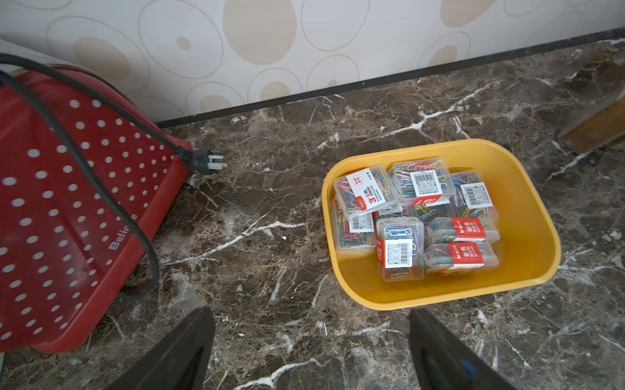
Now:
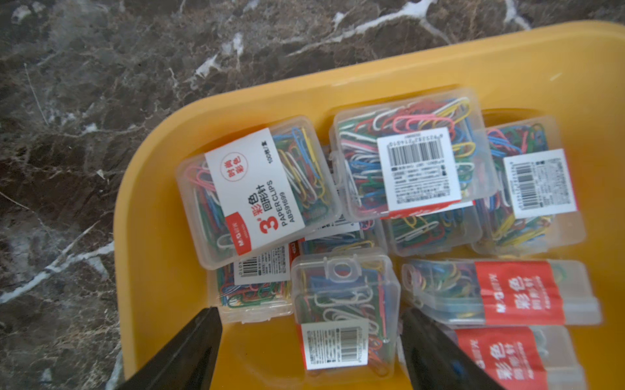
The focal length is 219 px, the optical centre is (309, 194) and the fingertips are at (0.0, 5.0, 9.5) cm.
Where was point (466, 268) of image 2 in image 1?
[448, 219]
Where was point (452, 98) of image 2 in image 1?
[435, 160]
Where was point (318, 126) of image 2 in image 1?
[386, 168]
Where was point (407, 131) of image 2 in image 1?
[420, 170]
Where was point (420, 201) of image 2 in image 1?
[428, 194]
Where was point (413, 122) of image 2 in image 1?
[422, 167]
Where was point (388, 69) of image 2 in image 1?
[412, 150]
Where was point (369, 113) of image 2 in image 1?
[405, 164]
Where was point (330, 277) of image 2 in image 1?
[394, 225]
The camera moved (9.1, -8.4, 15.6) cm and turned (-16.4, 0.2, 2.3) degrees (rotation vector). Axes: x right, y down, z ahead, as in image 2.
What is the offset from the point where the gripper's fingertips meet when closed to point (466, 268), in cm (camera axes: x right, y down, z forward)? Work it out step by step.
Match in image 1: (448, 219)
Lens distortion: small
Corrected for the turn = (448, 219) rotated by (16.4, -0.2, -2.3) degrees = (448, 150)
Disparity in y = 150 - 268 = -118 px
Pixels from centre = 150 - 194 = -44 px
Depth = (focal length * move down - pixels from centre * move ahead) / disparity = (219 * (-8.4) - (-44) * 15.6) / (-118) = (-1839.6 - (-686.4)) / (-118) = -1153.2 / (-118) = 9.8 cm
Right of the camera: about 7.0 cm
Down from the camera: about 3.1 cm
From the fingertips = (right, down, depth) - fingertips = (7.0, 3.1, 9.8) - (0.0, 5.0, 9.5) = (7.0, -1.9, 0.3) cm
Would the fingertips close on that exact spot? no
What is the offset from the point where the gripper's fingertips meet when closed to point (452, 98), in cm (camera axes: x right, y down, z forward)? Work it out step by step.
Match in image 1: (435, 160)
Lens distortion: small
Corrected for the turn = (435, 160) rotated by (16.4, -0.2, -2.3) degrees = (443, 85)
Disparity in y = 85 - 98 = -13 px
Pixels from centre = 85 - 194 = -109 px
Depth = (focal length * move down - pixels from centre * move ahead) / disparity = (219 * (-8.4) - (-109) * 15.6) / (-13) = (-1839.6 - (-1700.4)) / (-13) = -139.2 / (-13) = 10.7 cm
Right of the camera: about 7.0 cm
Down from the camera: about -4.5 cm
From the fingertips = (right, down, depth) - fingertips = (7.0, -4.5, 10.7) - (0.0, 5.0, 9.5) = (7.0, -9.5, 1.2) cm
Would the fingertips close on that exact spot? no
